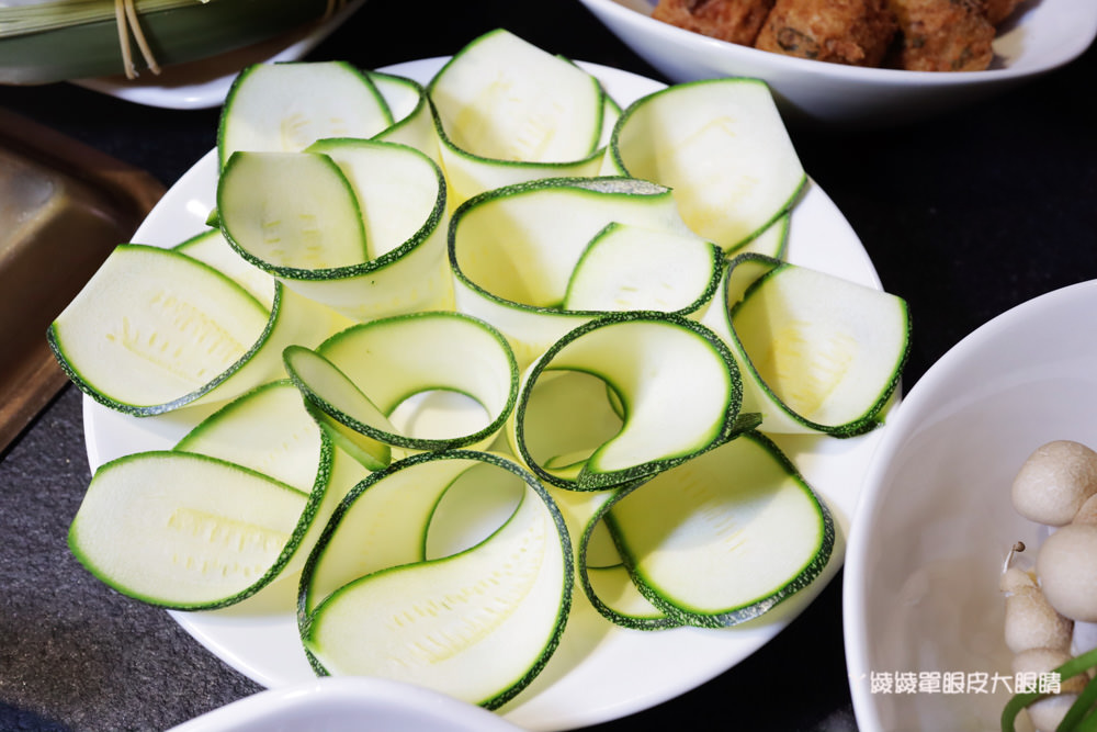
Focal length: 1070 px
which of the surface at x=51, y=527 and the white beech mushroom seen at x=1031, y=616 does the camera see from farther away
the surface at x=51, y=527
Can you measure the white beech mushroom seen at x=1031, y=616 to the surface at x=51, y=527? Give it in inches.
11.1in
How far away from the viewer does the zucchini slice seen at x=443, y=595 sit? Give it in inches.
10.5in
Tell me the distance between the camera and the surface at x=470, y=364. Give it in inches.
11.6in
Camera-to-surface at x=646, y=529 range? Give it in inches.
10.9in
